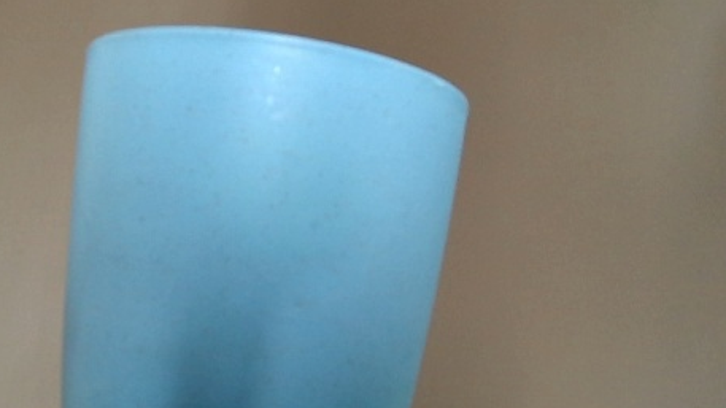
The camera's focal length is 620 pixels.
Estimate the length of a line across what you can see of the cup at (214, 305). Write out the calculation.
True span: about 6.2 cm
Edges: (68, 293), (427, 324)
Apparent span = sqrt((427 - 68)^2 + (324 - 293)^2) = 360 px
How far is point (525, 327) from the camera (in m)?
0.482
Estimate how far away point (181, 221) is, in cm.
8.8
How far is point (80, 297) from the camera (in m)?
0.100
